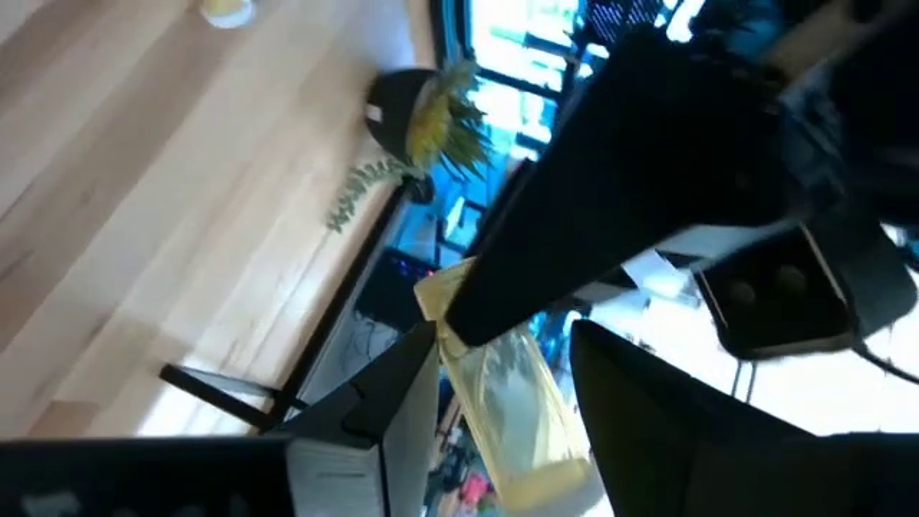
shift to point the gripper at the yellow bottle @ (532, 444) - 5 millimetres right, 28 millimetres down
